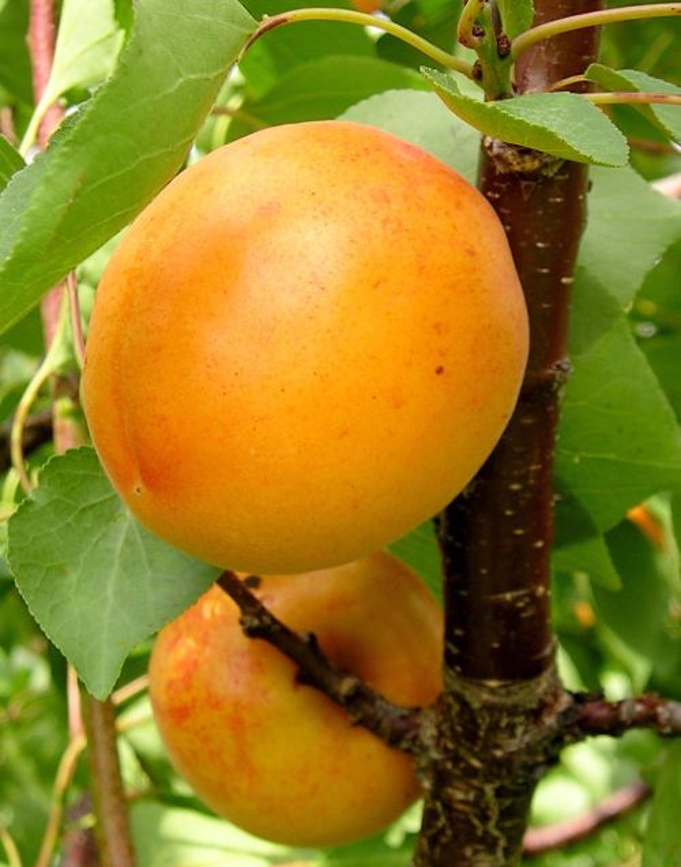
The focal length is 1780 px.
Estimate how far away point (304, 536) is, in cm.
19.0
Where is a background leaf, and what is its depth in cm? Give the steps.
Pixel: (96, 569)
Opposite edges: (46, 465), (134, 645)
Size in the image = sqrt((134 - 46)^2 + (645 - 465)^2) = 200 px
Real size ≈ 2.4 cm
Depth = focal length * real size / size in the image = 1780 * 2.4 / 200 = 21.4 cm
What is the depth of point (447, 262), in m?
0.19
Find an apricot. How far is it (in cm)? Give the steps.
Pixel: (304, 346)
Opposite edges: (149, 526), (455, 175)
Size in the image = sqrt((455 - 149)^2 + (526 - 175)^2) = 466 px
Real size ≈ 4.9 cm
Depth = focal length * real size / size in the image = 1780 * 4.9 / 466 = 18.7 cm
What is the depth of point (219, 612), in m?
0.26
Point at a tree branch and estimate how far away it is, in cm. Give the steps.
Pixel: (327, 672)
Opposite edges: (218, 582), (417, 746)
Size in the image = sqrt((417 - 218)^2 + (746 - 582)^2) = 258 px
Real size ≈ 3.6 cm
Depth = focal length * real size / size in the image = 1780 * 3.6 / 258 = 24.8 cm
